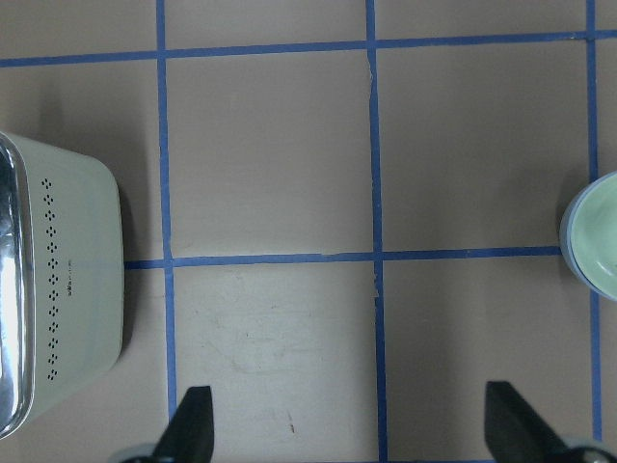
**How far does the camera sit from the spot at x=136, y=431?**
approximately 51.4 centimeters

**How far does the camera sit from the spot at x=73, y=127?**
approximately 51.2 centimeters

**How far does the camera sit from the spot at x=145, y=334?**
approximately 51.2 centimeters

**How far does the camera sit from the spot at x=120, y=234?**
approximately 48.9 centimeters

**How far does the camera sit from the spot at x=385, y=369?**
approximately 50.3 centimeters

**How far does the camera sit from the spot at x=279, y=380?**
approximately 50.7 centimeters

